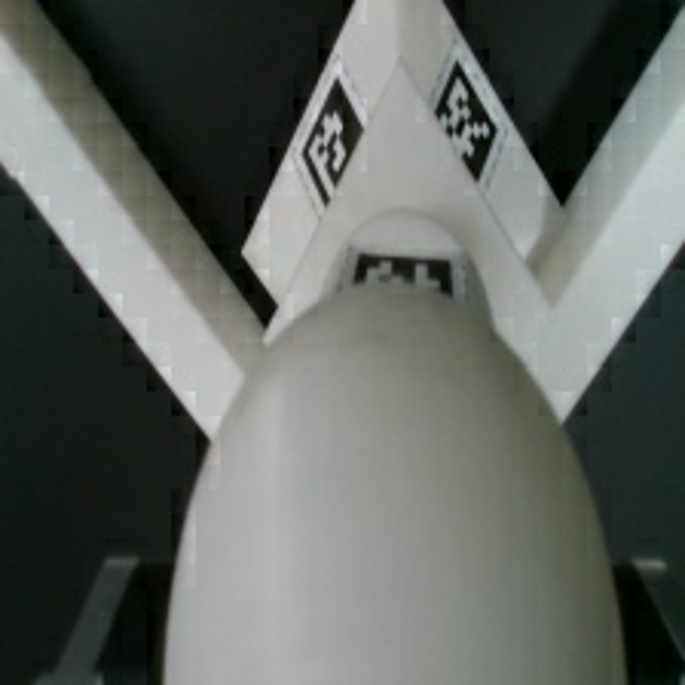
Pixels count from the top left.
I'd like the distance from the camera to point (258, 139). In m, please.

Maybe 0.185 meters.

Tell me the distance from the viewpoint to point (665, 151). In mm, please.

Approximately 147 millimeters.

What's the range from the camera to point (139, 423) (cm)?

The depth is 21.3 centimeters.

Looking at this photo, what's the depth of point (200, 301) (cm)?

It's roughly 16.9 centimeters from the lens.

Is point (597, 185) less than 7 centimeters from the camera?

no

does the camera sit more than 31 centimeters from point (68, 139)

no

